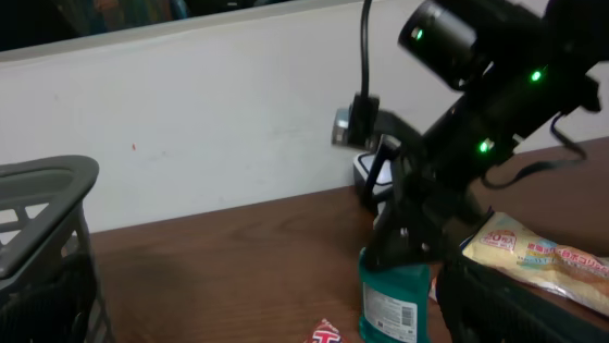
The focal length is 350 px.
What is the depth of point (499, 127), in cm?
25.7
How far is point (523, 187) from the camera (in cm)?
63.4
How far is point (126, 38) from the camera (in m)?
0.599
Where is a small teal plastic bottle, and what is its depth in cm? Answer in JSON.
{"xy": [395, 288], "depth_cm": 33.5}
